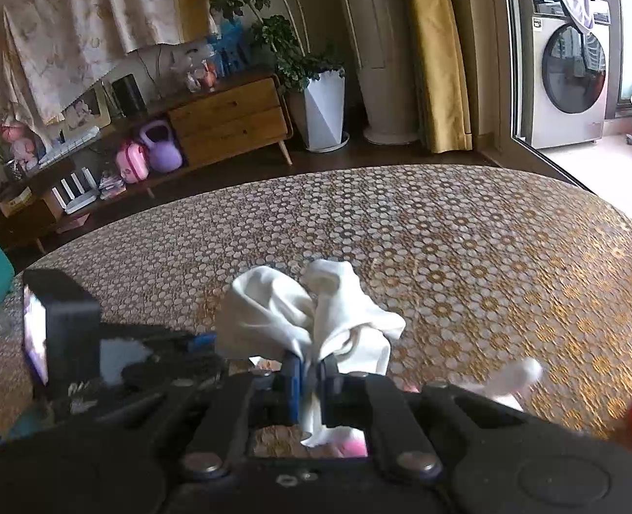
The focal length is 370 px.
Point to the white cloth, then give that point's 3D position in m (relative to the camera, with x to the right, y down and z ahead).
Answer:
(318, 315), at (0.001, 0.024, 0.146)

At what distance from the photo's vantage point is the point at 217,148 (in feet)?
5.154

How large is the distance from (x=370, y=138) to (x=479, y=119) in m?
0.549

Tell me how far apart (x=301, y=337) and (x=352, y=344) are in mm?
22

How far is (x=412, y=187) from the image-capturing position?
0.504 metres

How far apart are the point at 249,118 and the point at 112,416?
160.5cm

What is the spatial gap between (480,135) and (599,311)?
4.370ft

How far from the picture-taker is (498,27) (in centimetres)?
105.5

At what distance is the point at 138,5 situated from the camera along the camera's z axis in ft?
4.042

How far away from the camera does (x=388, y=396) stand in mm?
90

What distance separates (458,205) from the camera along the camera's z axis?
0.452 m

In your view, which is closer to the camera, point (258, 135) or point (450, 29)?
point (450, 29)

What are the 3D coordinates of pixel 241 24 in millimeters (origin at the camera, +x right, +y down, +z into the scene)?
(-347, -1112, 1451)

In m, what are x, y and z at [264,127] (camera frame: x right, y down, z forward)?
(-0.231, -0.583, 1.559)

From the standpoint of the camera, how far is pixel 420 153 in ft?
5.023

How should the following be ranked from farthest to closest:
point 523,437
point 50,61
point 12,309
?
point 50,61 > point 12,309 > point 523,437

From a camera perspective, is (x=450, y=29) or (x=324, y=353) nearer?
(x=324, y=353)

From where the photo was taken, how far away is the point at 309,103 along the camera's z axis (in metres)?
1.515
